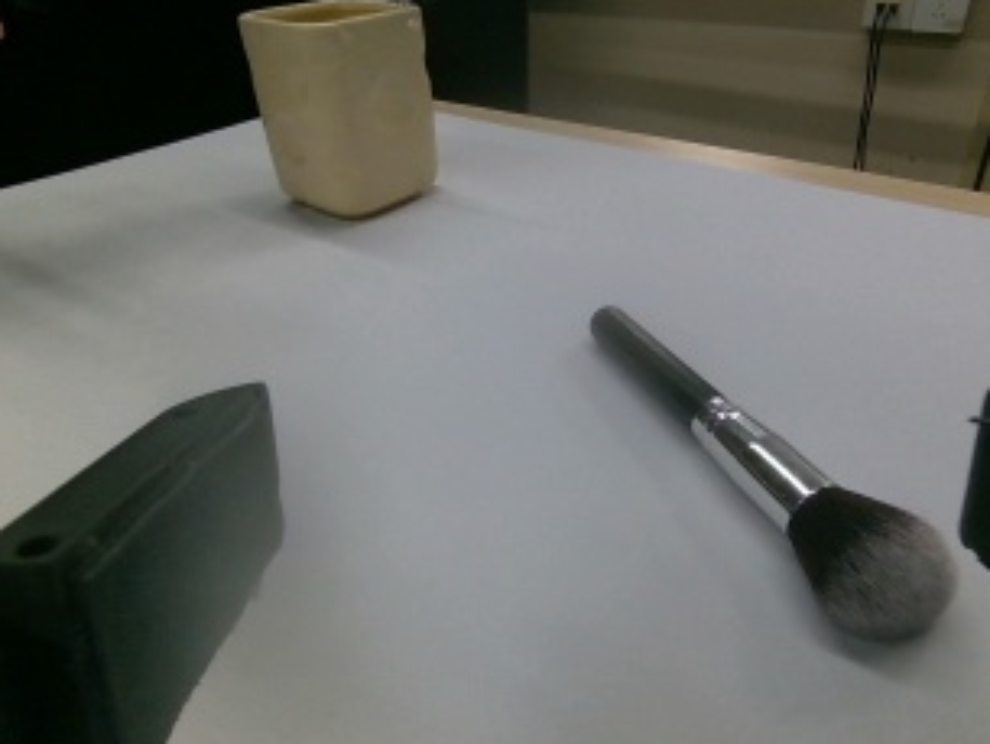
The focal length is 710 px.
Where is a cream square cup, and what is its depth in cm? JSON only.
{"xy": [332, 50], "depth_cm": 36.1}
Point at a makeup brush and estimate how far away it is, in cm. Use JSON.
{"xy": [878, 563], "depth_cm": 16.5}
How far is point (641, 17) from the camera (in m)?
1.53
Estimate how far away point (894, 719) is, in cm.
15.6
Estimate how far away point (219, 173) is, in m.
0.50
